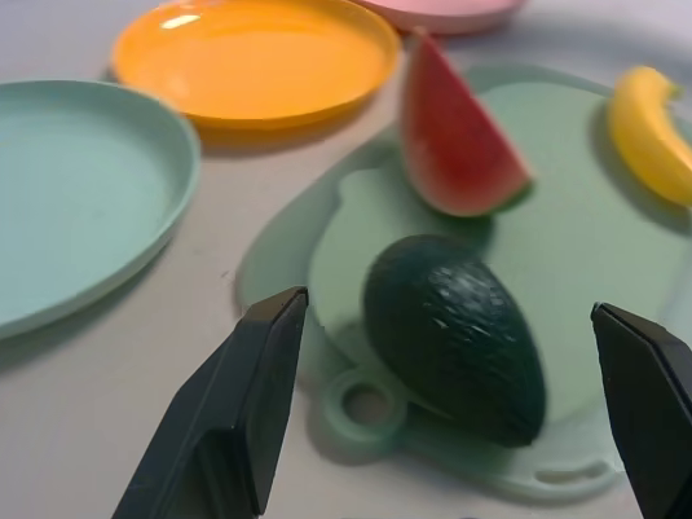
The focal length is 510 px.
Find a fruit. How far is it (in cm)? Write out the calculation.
Position in the image: (446, 326)
Opposite edges: (378, 258), (542, 421)
Span in pixels = sqrt((542 - 378)**2 + (421 - 258)**2) = 231 px
Physical span ~ 8.8 cm
Depth = focal length * physical span / span in pixels = 510 * 8.8 / 231 = 19.4 cm
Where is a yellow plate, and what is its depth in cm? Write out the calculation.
Position in the image: (245, 57)
Opposite edges: (113, 58), (396, 58)
Span in pixels = 396 - 113 = 283 px
Physical span ~ 19.9 cm
Depth = focal length * physical span / span in pixels = 510 * 19.9 / 283 = 35.9 cm
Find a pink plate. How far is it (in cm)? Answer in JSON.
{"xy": [440, 3], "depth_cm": 47.7}
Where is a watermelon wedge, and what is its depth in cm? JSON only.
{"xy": [466, 168], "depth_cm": 25.2}
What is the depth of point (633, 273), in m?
0.274
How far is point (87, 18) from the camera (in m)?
0.420
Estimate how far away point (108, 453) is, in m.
0.206
